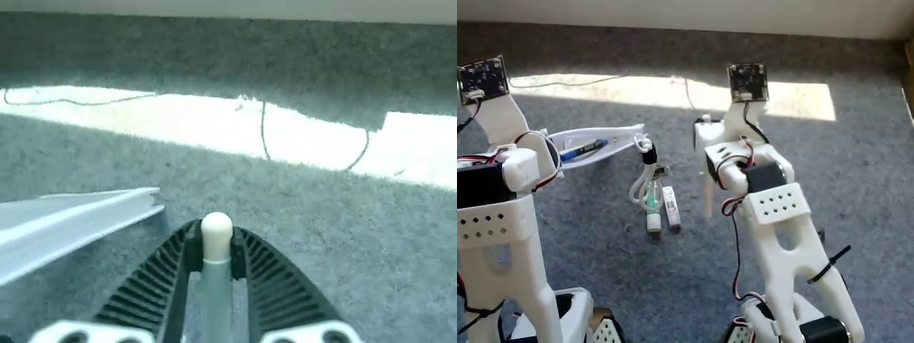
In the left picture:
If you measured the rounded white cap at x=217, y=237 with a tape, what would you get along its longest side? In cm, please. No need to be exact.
I'd say 2 centimeters.
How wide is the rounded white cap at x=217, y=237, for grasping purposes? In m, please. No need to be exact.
About 0.01 meters, judging by the image.
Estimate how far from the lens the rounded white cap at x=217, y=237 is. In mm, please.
Around 119 millimeters.
